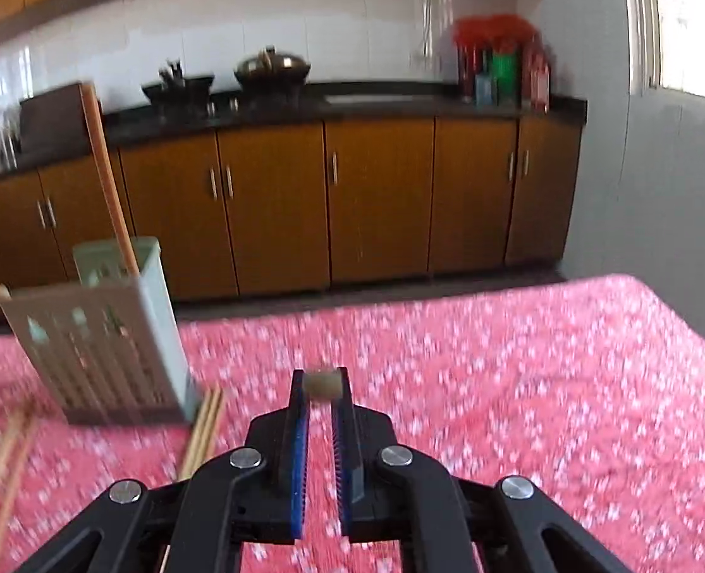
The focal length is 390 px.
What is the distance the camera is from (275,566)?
19.3 cm

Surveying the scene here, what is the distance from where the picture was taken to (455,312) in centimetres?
44.7

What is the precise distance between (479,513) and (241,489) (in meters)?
0.05

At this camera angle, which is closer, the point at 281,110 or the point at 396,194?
the point at 281,110

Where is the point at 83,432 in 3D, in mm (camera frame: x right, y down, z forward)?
(-233, 131, 266)

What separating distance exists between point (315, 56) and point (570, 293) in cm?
168.8

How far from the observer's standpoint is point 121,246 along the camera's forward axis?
197mm

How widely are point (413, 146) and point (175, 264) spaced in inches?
40.55

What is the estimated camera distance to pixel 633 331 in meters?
0.40

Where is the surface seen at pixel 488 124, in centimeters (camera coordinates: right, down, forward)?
(55.0, -63.7, 139.4)

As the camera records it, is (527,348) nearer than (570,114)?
Yes

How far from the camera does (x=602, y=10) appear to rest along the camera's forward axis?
1086 millimetres

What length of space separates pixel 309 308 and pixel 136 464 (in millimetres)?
1330

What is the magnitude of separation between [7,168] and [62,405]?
1541 mm

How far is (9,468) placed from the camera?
0.21 meters

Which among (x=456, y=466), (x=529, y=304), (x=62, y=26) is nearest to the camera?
(x=456, y=466)

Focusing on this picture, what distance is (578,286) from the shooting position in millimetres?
492

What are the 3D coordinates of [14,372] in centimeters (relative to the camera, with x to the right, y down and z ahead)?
(-38.2, 10.1, 31.4)

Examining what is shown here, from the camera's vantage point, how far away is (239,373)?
1.154 feet

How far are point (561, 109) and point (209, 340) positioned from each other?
70.90 inches

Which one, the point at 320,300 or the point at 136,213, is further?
the point at 320,300

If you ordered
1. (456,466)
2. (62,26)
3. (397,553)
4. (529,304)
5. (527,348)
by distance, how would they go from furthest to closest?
(62,26), (529,304), (527,348), (456,466), (397,553)

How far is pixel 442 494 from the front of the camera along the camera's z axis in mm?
67
